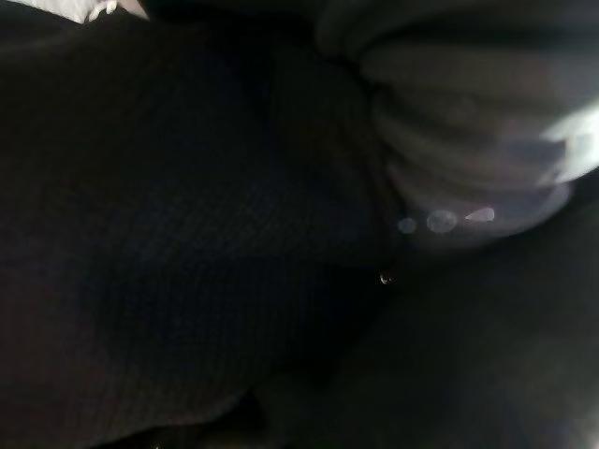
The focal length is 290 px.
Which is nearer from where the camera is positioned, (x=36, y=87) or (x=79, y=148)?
(x=36, y=87)

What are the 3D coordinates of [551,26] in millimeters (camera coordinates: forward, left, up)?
(41, -34, 30)

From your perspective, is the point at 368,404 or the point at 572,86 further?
the point at 368,404

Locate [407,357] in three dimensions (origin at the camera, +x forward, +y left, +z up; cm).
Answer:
(6.9, -2.3, -2.7)

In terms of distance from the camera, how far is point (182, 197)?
6.4 centimetres

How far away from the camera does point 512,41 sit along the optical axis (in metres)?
0.04

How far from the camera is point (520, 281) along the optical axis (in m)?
0.07

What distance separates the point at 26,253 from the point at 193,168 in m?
0.04

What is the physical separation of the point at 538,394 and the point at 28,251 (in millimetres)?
104

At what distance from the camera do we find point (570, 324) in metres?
0.06

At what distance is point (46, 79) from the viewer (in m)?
0.05

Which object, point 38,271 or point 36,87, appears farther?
point 38,271

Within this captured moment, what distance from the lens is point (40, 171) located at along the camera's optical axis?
0.07 m

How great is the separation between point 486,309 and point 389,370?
1.03 inches

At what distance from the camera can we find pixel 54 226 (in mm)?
72

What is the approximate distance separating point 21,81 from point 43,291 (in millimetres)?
36

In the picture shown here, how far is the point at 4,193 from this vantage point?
4.7 centimetres
